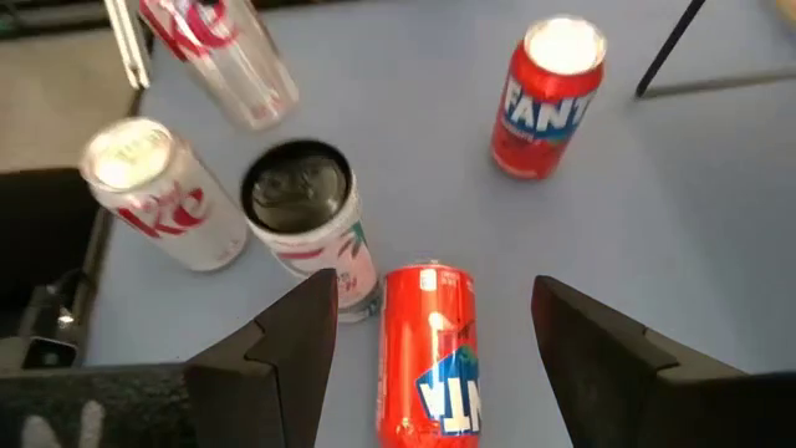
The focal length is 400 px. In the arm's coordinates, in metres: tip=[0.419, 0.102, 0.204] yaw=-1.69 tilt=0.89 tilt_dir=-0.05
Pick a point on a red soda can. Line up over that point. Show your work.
Red soda can: pixel (554, 79)
Spot straight below the gripper: (441, 384)
Offset right in the image ≈ 0.082 m
Offset up in the image ≈ 0.182 m
Image right, in the arm's axes = (cos(yaw), sin(yaw)) = (cos(-1.69), sin(-1.69)) = (-0.119, -0.993)
Image up, in the arm's axes = (-sin(yaw), cos(yaw)) = (0.993, -0.119)
Move = offset right × image right + offset up × image up = 0.082 × (-0.119, -0.993) + 0.182 × (0.993, -0.119) = (0.171, -0.103) m
Goal = tip + move = (0.419, 0.102) + (0.171, -0.103) = (0.590, -0.001) m
Distance to move = √(0.171² + (-0.103)²) = 0.200 m
Lined up to begin with (within 0.02 m)? 0.200 ≥ 0.02, so no
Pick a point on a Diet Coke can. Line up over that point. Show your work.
Diet Coke can: pixel (153, 184)
Spot straight below the gripper: (441, 384)
Offset right in the image ≈ -0.169 m
Offset up in the image ≈ 0.104 m
Image right, in the arm's axes = (cos(yaw), sin(yaw)) = (cos(-1.69), sin(-1.69)) = (-0.119, -0.993)
Image up, in the arm's axes = (-sin(yaw), cos(yaw)) = (0.993, -0.119)
Move = offset right × image right + offset up × image up = -0.169 × (-0.119, -0.993) + 0.104 × (0.993, -0.119) = (0.123, 0.155) m
Goal = tip + move = (0.419, 0.102) + (0.123, 0.155) = (0.542, 0.257) m
Distance to move = √(0.123² + 0.155²) = 0.198 m
Lined up to begin with (within 0.02 m)? 0.198 ≥ 0.02, so no
